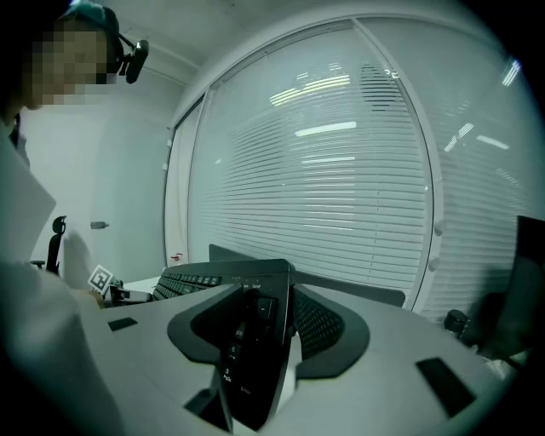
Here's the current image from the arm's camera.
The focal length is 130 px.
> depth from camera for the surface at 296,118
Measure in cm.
approximately 38.4 centimetres
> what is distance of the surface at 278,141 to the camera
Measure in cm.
approximately 42.9 centimetres
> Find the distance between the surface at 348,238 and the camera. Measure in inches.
approximately 12.2 inches
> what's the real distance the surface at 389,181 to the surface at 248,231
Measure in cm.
approximately 48.6 centimetres
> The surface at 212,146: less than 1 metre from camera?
yes
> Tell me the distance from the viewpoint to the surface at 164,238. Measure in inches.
approximately 50.0 inches
